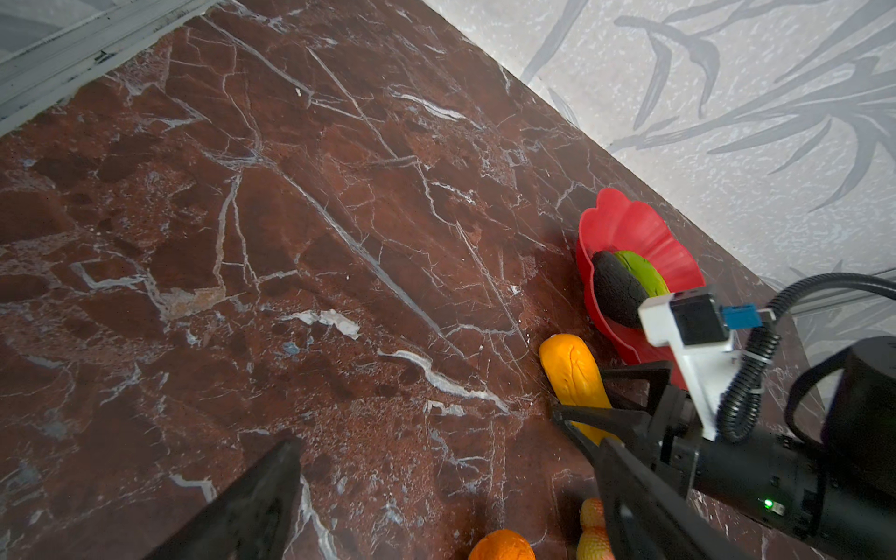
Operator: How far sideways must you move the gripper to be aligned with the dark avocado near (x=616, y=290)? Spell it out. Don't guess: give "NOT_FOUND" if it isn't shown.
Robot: Twenty centimetres right.
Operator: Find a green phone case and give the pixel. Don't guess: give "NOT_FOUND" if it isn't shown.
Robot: NOT_FOUND
